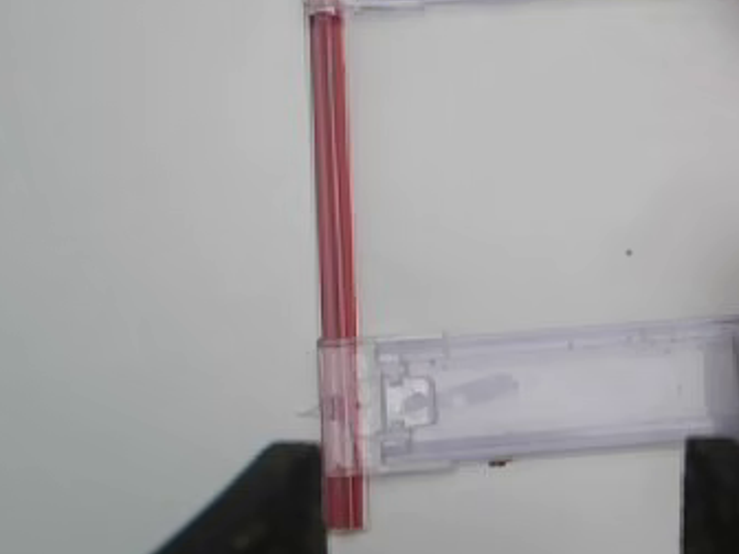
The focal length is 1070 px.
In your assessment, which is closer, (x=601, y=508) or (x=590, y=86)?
(x=601, y=508)

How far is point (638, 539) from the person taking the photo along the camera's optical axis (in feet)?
0.970

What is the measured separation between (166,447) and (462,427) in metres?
0.084

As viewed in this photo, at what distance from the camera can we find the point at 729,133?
314mm

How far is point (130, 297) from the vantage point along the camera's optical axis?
326 mm

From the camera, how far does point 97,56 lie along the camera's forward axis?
34.2 cm

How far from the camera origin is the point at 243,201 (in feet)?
1.074

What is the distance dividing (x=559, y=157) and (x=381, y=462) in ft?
0.342

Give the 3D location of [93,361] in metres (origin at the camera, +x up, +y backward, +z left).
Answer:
(-0.024, -0.323, 0.079)

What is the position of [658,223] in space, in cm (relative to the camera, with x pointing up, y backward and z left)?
(1.6, -31.1, -8.5)

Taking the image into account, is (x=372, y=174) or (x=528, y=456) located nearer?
(x=528, y=456)

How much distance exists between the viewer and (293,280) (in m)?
0.321

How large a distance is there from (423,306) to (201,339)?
65 millimetres

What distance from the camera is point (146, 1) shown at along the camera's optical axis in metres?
0.343

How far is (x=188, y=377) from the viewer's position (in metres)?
0.319

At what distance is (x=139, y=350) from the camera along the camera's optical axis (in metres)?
0.322

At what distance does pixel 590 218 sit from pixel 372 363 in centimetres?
7.7

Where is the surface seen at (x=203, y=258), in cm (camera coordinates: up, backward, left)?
(0.6, -32.5, 4.8)

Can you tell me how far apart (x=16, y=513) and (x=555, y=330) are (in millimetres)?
160

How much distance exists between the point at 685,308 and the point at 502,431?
0.211ft

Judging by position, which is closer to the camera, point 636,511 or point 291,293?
point 636,511
